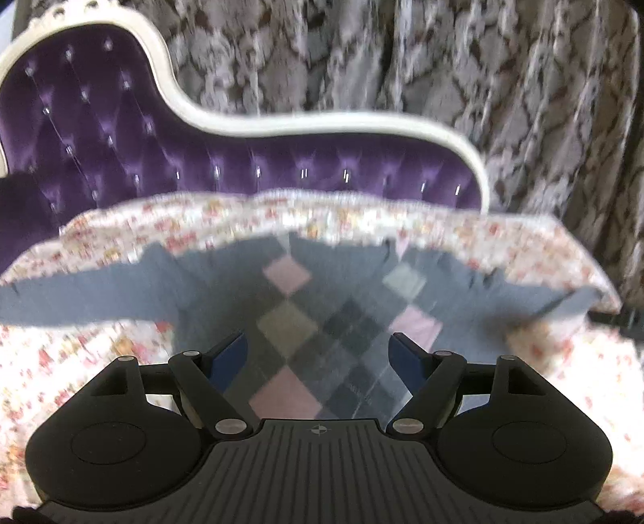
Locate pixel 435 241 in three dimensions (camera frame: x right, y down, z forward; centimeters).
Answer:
(22.4, -5.5, 54.0)

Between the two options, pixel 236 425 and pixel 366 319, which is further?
pixel 366 319

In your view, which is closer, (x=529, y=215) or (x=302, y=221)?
(x=302, y=221)

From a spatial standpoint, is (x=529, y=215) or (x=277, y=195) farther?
(x=529, y=215)

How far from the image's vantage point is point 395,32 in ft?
1.575

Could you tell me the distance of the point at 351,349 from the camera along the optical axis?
31.1 cm

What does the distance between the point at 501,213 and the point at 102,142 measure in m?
1.082

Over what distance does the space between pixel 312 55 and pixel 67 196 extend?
63.4cm

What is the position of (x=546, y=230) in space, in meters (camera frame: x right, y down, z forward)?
(0.634, -0.109, 0.647)

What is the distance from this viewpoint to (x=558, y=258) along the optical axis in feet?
1.817

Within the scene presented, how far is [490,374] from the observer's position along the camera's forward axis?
0.273 ft

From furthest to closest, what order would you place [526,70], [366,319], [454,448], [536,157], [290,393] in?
[536,157]
[526,70]
[366,319]
[290,393]
[454,448]

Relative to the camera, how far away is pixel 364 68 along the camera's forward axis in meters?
0.547

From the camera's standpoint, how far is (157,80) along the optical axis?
50.6cm

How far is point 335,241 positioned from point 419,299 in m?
0.180

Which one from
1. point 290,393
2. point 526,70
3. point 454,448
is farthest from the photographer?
point 526,70

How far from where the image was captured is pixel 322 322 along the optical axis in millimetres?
342

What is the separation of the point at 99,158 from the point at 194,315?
0.496m

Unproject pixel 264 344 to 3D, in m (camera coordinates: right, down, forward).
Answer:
(-0.057, 0.079, 0.309)

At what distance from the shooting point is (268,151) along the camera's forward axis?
0.617 meters

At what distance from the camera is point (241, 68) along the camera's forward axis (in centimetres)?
56.3

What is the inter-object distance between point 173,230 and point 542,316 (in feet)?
2.138

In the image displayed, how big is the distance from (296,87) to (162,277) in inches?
19.49
